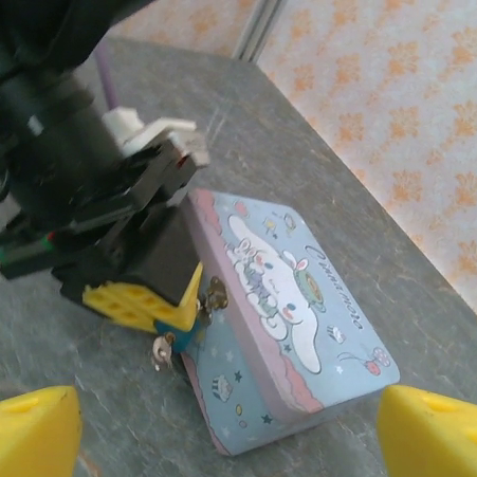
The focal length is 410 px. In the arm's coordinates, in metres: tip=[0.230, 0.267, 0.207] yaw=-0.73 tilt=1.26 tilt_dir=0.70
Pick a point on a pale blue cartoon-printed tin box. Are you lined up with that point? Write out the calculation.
Pale blue cartoon-printed tin box: pixel (291, 351)
Going straight down, the gripper lands: below the image
Gap right in the image ≈ 0.089 m
Gap up in the image ≈ 0.093 m
Image right, in the arm's axes = (cos(yaw), sin(yaw)) = (cos(-0.73), sin(-0.73)) = (0.745, -0.667)
Image up, in the arm's axes = (-sin(yaw), cos(yaw)) = (0.667, 0.745)
Move = gap right * image right + gap up * image up = 0.089 * (0.745, -0.667) + 0.093 * (0.667, 0.745) = (0.128, 0.010) m
Target = tip + move = (0.230, 0.267) + (0.128, 0.010) = (0.358, 0.277) m
Distance to move = sqrt(0.128^2 + 0.010^2) = 0.128 m
Lined up (within 0.02 m)? 0.128 >= 0.02, so no
